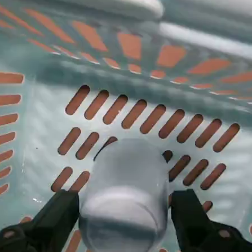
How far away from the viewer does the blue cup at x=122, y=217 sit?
Around 0.117 meters.
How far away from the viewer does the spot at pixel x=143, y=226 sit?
Around 0.116 meters.
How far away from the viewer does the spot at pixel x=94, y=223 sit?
Around 0.120 meters.
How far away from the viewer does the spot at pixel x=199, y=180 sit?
Around 0.212 meters.
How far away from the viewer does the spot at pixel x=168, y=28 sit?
Around 0.062 meters.
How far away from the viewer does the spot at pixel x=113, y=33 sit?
Around 0.082 meters.
